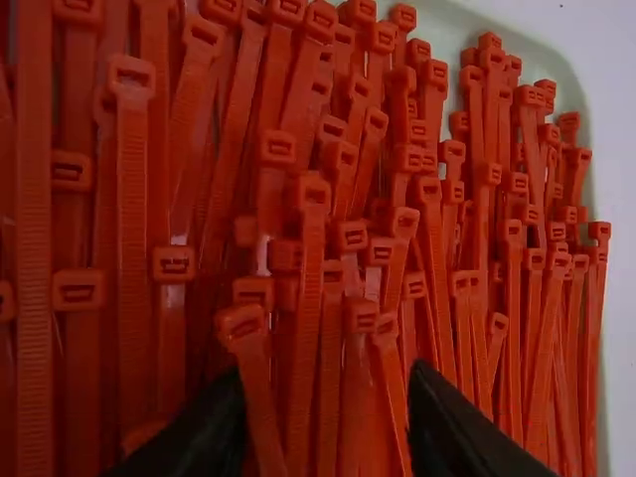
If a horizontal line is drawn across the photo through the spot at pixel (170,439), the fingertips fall above it.
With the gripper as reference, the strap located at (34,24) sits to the left.
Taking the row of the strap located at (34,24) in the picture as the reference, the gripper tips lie below it.
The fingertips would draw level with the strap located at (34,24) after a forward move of 2.1 centimeters.
